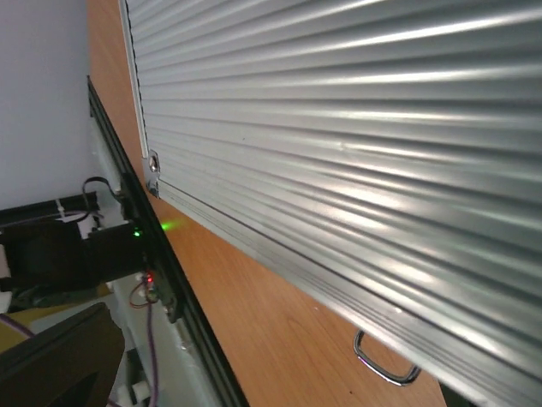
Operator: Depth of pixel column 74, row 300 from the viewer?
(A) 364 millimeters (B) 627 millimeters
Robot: (A)
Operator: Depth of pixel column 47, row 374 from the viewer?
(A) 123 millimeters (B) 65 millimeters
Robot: (B)
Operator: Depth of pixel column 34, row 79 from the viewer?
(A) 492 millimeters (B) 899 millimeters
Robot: (A)
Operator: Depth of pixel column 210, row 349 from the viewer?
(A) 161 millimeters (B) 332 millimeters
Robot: (B)
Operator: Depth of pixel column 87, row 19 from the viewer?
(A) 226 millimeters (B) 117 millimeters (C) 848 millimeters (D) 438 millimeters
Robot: (D)
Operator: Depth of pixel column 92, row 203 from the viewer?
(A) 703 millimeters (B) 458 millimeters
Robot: (A)
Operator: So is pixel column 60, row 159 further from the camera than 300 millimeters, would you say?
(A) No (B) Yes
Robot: (B)
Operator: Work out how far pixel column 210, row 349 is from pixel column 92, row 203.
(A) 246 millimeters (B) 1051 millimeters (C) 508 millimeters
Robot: (C)
